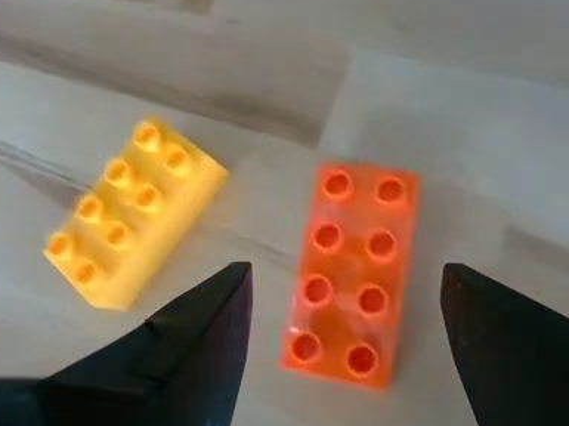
To switch this shot from landscape to portrait, suppose you rotate it a quarter turn to the right, clockwise. Would the yellow block seen at [133, 212] then sit below or above the orange block seen at [352, 272]?
Answer:
above
Dragging the yellow block seen at [133, 212] to the right in the image: away from the centre or toward the centre?
Answer:
toward the centre
